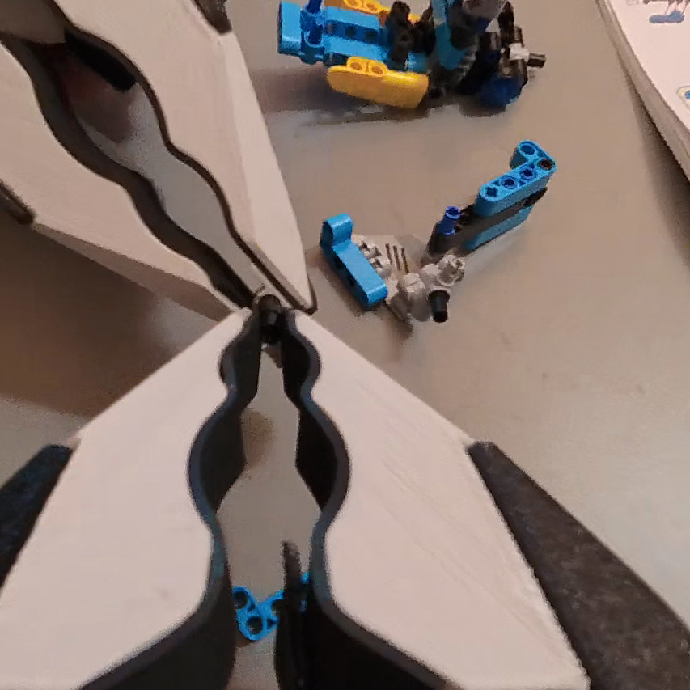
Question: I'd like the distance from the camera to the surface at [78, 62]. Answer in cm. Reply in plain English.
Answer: Relative to the camera, the surface at [78, 62] sits at a depth of 18.3 cm.

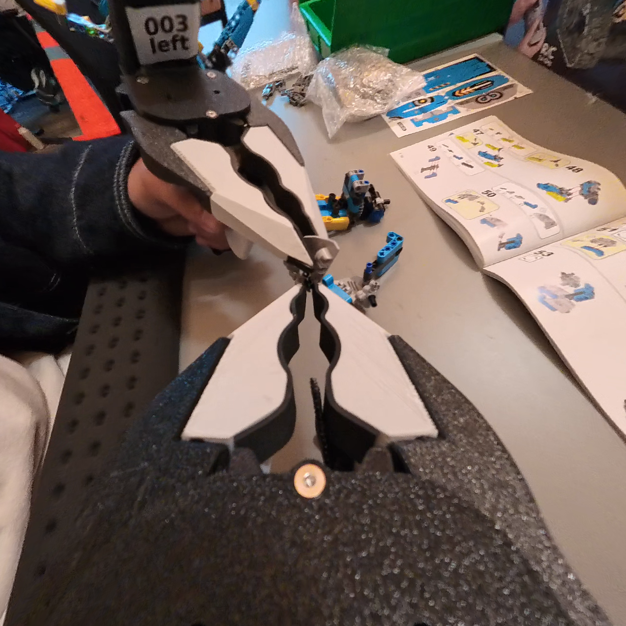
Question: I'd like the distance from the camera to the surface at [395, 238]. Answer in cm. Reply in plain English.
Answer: Relative to the camera, the surface at [395, 238] sits at a depth of 22.6 cm.

